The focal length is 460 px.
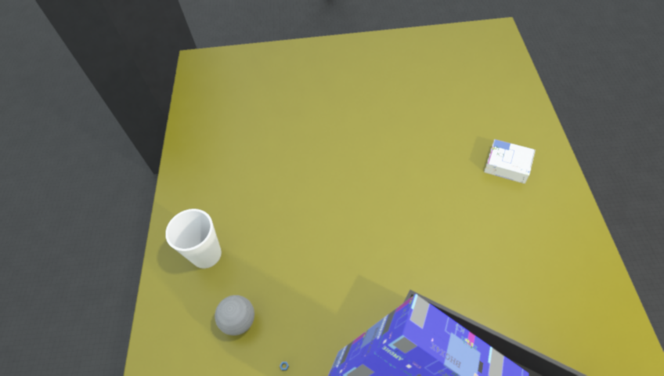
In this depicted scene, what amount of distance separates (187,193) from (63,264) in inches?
43.75

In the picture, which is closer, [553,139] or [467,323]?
[467,323]

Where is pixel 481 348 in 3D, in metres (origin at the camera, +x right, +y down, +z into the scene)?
(0.176, 0.189, 0.541)

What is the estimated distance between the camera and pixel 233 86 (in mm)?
1155

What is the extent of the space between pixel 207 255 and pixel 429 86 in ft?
2.125

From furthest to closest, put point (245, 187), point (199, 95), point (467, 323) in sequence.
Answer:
point (199, 95)
point (245, 187)
point (467, 323)

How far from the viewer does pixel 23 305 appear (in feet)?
5.562

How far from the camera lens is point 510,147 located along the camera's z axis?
3.128 feet

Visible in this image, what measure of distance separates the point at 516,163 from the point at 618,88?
151.6 cm

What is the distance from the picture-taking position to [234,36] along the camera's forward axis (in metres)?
2.459

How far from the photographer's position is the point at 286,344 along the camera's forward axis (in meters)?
0.796

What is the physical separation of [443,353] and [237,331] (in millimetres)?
389

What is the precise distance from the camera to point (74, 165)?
80.46 inches

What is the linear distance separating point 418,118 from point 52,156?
178.4 centimetres

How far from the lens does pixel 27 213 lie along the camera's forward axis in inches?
75.58

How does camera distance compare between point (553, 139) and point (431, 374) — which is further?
point (553, 139)

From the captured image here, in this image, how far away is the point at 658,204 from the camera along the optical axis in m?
1.740

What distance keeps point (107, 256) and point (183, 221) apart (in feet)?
3.690

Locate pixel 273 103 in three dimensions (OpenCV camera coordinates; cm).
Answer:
(-14.1, -20.5, 111.4)

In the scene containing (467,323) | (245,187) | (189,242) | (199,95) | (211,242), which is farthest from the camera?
(199,95)

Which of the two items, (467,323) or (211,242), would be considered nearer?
(467,323)

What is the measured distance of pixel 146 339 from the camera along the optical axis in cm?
81.8

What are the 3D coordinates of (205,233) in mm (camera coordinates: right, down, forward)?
(-244, 87, 890)
